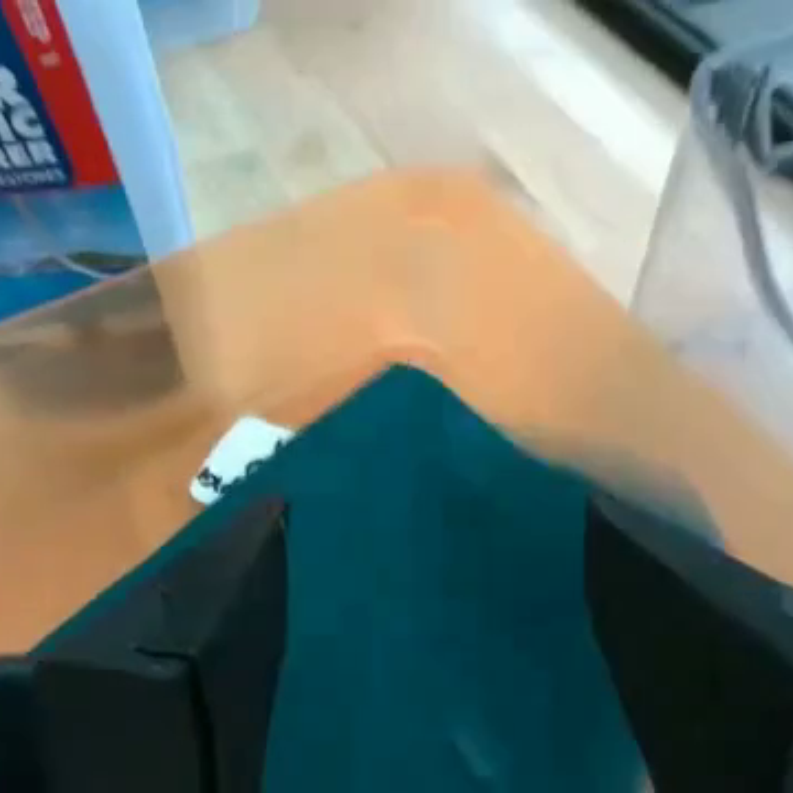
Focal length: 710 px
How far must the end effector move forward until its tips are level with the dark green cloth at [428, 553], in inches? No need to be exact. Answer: Looks like 3 in.
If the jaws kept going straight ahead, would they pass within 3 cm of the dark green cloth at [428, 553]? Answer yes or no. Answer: No
